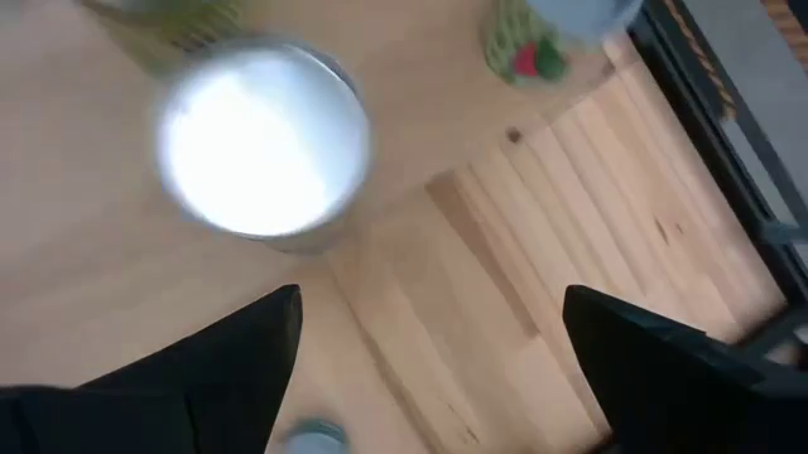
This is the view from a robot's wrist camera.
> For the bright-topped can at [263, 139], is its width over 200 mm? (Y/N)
N.
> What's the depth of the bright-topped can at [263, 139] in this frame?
About 130 mm from the camera.
